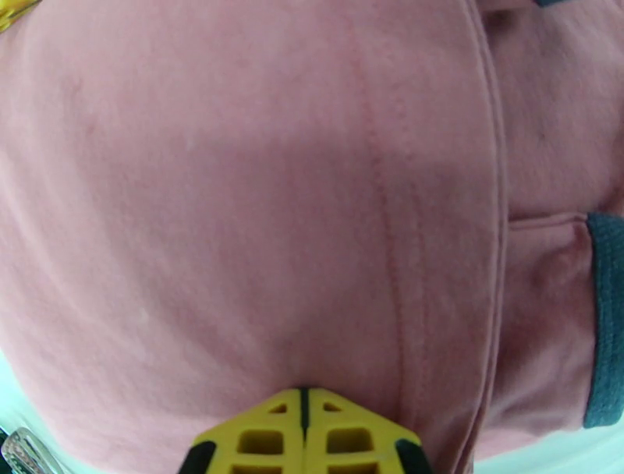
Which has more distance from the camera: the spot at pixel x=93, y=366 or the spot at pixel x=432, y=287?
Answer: spot at pixel x=93, y=366
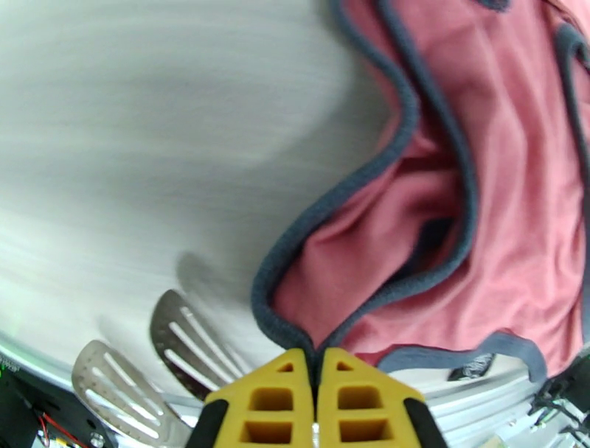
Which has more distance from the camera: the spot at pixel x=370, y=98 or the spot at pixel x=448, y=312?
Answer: spot at pixel x=448, y=312
